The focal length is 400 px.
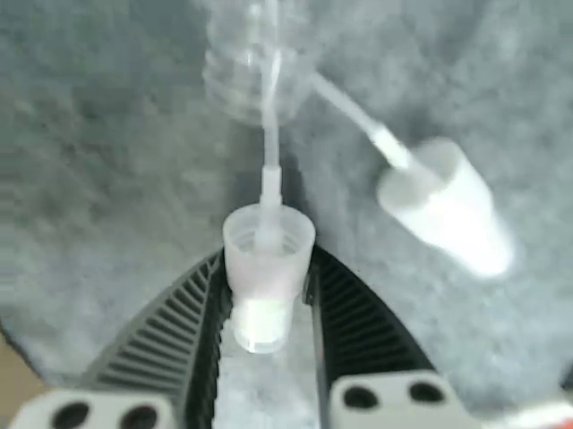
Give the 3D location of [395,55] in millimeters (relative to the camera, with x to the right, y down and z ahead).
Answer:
(29, -42, 106)

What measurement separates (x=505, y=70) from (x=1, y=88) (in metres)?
0.132

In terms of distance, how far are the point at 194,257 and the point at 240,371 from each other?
0.064 m

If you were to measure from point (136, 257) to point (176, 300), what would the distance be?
38mm

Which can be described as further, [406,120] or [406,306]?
[406,306]

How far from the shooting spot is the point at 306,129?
11.5 centimetres

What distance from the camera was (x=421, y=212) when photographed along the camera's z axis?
0.109m

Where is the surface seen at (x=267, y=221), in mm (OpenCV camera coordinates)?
(-5, 1, 110)

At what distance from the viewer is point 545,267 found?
0.157 metres

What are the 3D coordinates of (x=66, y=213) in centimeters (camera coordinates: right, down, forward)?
(-6.6, -0.1, 12.2)

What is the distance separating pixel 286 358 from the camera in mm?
172

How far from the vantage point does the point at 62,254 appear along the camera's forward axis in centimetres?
13.0

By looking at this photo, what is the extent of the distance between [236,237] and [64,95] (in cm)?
5.7

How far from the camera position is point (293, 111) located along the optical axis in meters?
0.111

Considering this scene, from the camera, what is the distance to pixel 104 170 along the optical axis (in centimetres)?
11.6

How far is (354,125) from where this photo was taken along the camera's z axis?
0.116 meters

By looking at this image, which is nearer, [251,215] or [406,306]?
[251,215]

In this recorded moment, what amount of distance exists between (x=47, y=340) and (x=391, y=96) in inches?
5.76

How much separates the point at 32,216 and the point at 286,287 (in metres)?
0.079

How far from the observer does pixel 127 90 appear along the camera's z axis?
10.4 centimetres
